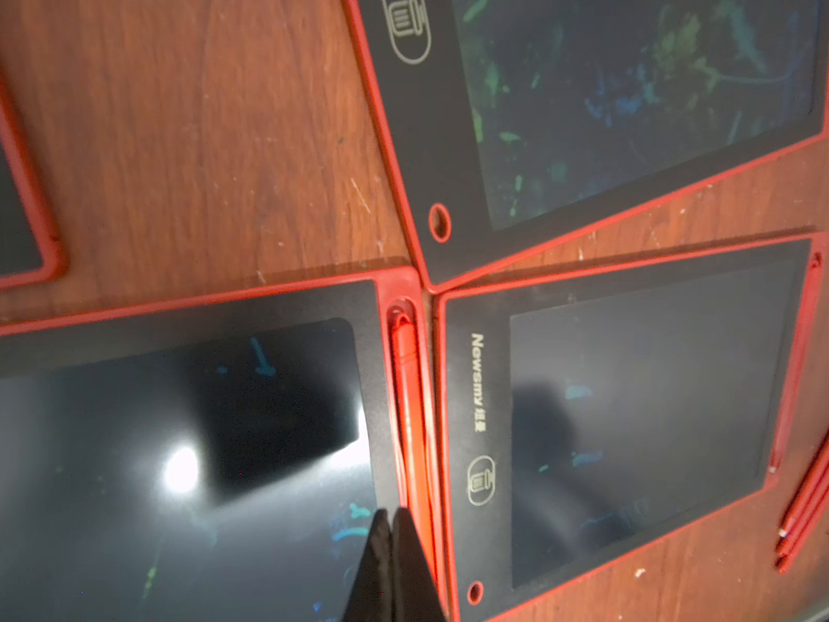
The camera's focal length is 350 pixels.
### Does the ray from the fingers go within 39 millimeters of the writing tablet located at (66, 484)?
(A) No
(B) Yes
A

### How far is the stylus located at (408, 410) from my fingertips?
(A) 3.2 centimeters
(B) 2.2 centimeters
A

